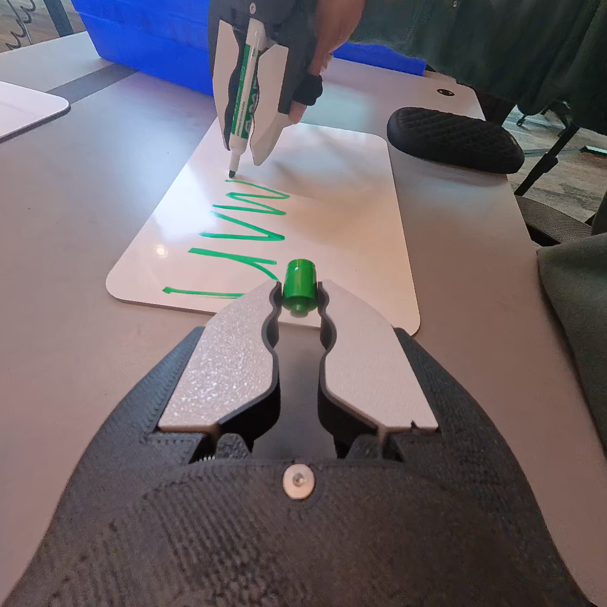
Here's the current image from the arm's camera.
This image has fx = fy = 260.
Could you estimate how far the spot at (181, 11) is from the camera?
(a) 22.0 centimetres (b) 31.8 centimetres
b
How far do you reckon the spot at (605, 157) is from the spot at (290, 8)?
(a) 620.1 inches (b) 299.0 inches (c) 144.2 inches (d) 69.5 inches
c
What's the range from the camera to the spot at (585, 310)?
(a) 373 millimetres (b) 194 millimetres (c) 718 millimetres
b
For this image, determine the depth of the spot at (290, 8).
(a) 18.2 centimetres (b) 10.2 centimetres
a
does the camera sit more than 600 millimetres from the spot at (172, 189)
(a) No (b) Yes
a
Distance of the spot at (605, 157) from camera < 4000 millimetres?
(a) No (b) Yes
b
